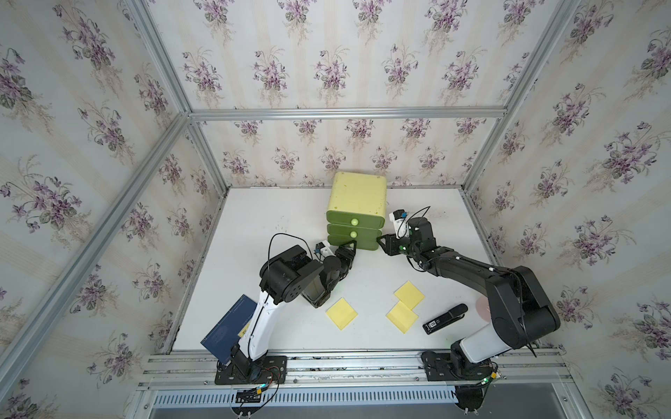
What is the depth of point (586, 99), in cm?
71.3
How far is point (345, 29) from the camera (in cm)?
79.5
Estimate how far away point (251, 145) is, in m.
1.10
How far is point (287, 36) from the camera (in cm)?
79.8
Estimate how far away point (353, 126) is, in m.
1.04
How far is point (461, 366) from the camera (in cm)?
66.4
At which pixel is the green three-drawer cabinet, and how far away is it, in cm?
(355, 214), 84.9 cm
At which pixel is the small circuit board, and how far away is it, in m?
(247, 394), 0.721 m
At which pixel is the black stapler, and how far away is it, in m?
(454, 315), 0.803 m
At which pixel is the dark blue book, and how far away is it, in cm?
(221, 339), 78.9 cm
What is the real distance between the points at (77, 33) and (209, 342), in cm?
85.1
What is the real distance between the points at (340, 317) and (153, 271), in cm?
61.3
